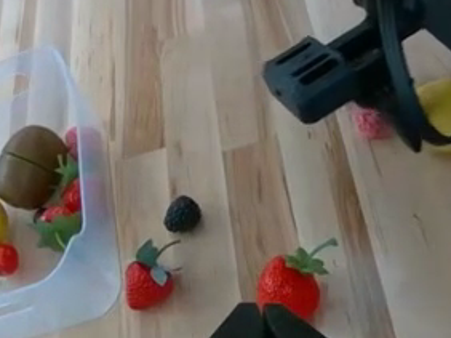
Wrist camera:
1. If a detector's box for the yellow lemon seen at (447, 93) landed squarely on the kiwi seen at (27, 178), is the box displaced to the left or right of where it belongs?
left
2. Is pulling the kiwi seen at (27, 178) to the right in the photo a way to move it away from the yellow lemon seen at (447, 93)?
no
3. If the items were listed from top to bottom as they appear in the image, would the kiwi seen at (27, 178) come after the yellow lemon seen at (447, 93)?
yes
